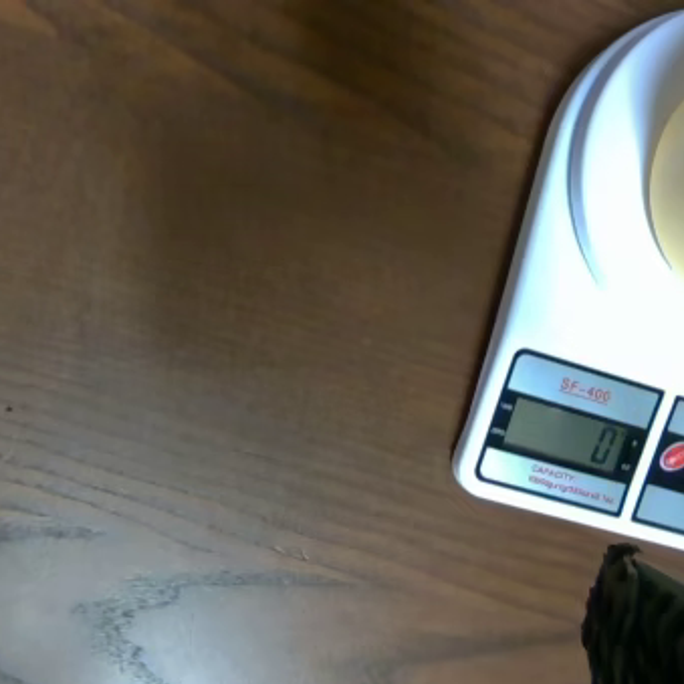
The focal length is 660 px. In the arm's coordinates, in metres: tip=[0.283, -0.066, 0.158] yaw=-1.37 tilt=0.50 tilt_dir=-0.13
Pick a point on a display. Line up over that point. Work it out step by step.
Display: at (551, 430)
Going straight down, the gripper lands at: (213, 452)
Error right in the image ~ 0.133 m
Error up in the image ~ 0.010 m
Image right, in the arm's axes = (cos(yaw), sin(yaw)) = (cos(-1.37), sin(-1.37)) = (0.199, -0.980)
Image up, in the arm's axes = (-sin(yaw), cos(yaw)) = (0.980, 0.199)
Move = error right * image right + error up * image up = 0.133 * (0.199, -0.980) + 0.010 * (0.980, 0.199) = (0.036, -0.128) m
Target = tip + move = (0.283, -0.066) + (0.036, -0.128) = (0.319, -0.194) m
Length of the move = sqrt(0.036**2 + (-0.128)**2) = 0.133 m
Lined up already (within 0.02 m)? 0.133 >= 0.02, so no
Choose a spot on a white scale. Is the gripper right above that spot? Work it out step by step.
White scale: at (654, 394)
Going straight down, the gripper lands at: (213, 452)
Error right in the image ~ 0.176 m
Error up in the image ~ 0.024 m
Image right, in the arm's axes = (cos(yaw), sin(yaw)) = (cos(-1.37), sin(-1.37)) = (0.199, -0.980)
Image up, in the arm's axes = (-sin(yaw), cos(yaw)) = (0.980, 0.199)
Move = error right * image right + error up * image up = 0.176 * (0.199, -0.980) + 0.024 * (0.980, 0.199) = (0.059, -0.168) m
Target = tip + move = (0.283, -0.066) + (0.059, -0.168) = (0.342, -0.234) m
Length of the move = sqrt(0.059**2 + (-0.168)**2) = 0.178 m
Lined up (within 0.02 m)? 0.178 >= 0.02, so no
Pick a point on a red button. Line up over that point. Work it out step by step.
Red button: at (680, 450)
Going straight down, the gripper lands at: (213, 452)
Error right in the image ~ 0.191 m
Error up in the image ~ 0.001 m
Image right, in the arm's axes = (cos(yaw), sin(yaw)) = (cos(-1.37), sin(-1.37)) = (0.199, -0.980)
Image up, in the arm's axes = (-sin(yaw), cos(yaw)) = (0.980, 0.199)
Move = error right * image right + error up * image up = 0.191 * (0.199, -0.980) + 0.001 * (0.980, 0.199) = (0.039, -0.187) m
Target = tip + move = (0.283, -0.066) + (0.039, -0.187) = (0.322, -0.253) m
Length of the move = sqrt(0.039**2 + (-0.187)**2) = 0.191 m
Lined up already (within 0.02 m)? 0.191 >= 0.02, so no
